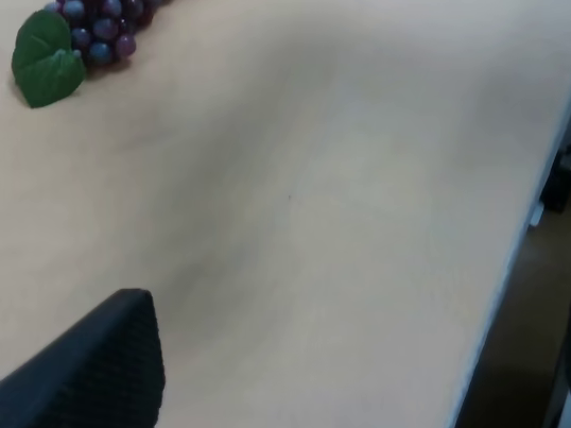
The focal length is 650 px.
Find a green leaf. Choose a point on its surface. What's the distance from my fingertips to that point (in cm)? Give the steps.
Where the fingertips would meet: at (362, 330), depth ≈ 12.0 cm
Green leaf: at (48, 71), depth ≈ 49.7 cm
Forward = object depth - fingertip depth = 49.7 - 12.0 = 37.7 cm
Right of the fingertips ≈ -22.8 cm
Down from the fingertips ≈ -11.0 cm
Total distance = sqrt(forward^2 + right^2 + down^2) = sqrt(37.7^2 + (-22.8)^2 + (-11.0)^2) = 45.4 cm
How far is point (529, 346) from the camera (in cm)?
101.7
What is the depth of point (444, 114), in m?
0.47
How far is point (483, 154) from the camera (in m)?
0.45
